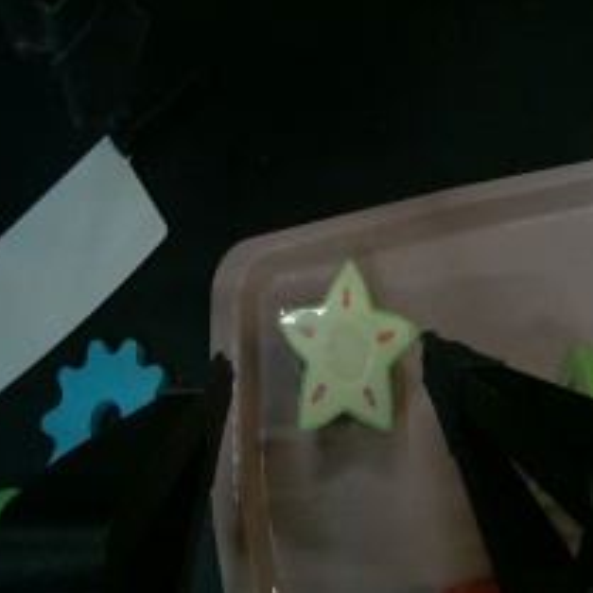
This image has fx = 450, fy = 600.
(1) How far into the scene is the tray floor near column 566, row 270, counting from the camera? Roughly is fine.
Solution: 0.19 metres.
(2) Pixel column 560, row 211 — depth? Roughly is fine.
Solution: 0.19 metres.
(3) I want to know how far pixel column 341, row 495 is from the camera. Roughly is fine.
Solution: 0.18 metres.
